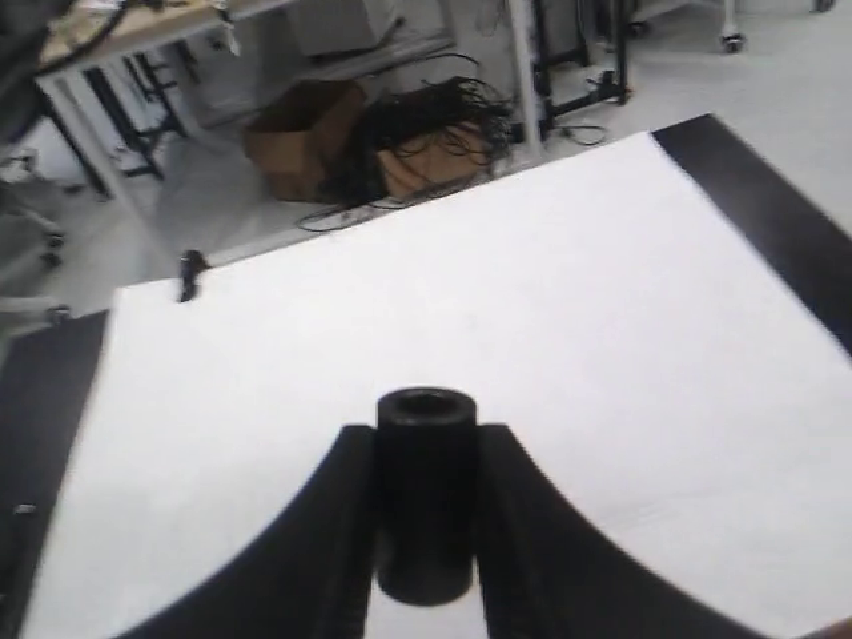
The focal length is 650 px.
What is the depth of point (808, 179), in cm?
166.9
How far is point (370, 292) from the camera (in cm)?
63.6
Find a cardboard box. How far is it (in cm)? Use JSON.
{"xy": [297, 139], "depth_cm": 201.9}
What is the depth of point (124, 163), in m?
2.715
